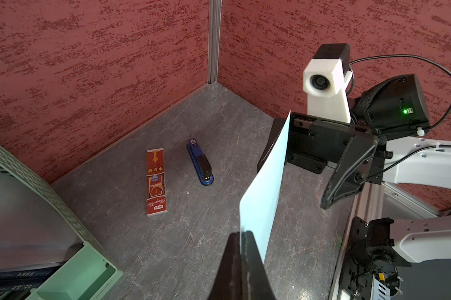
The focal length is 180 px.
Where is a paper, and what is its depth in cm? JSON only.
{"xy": [259, 200], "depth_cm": 11.9}
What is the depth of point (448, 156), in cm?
23.6
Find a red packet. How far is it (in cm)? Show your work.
Position in the image: (156, 198)
Opposite edges: (153, 149), (157, 213)
Span in pixels = √((157 − 153)² + (213 − 149)²) = 64 px
True span ≈ 18.9 cm
Distance from the camera = focal length × true span ÷ span in pixels = 180 × 18.9 ÷ 64 = 53.2 cm
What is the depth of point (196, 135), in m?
0.65
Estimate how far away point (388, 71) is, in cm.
49.4
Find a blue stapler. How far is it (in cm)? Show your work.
Position in the image: (201, 163)
Opposite edges: (191, 138), (209, 184)
Span in pixels = √((209 − 191)² + (184 − 138)²) = 49 px
True span ≈ 15.2 cm
Distance from the camera = focal length × true span ÷ span in pixels = 180 × 15.2 ÷ 49 = 55.8 cm
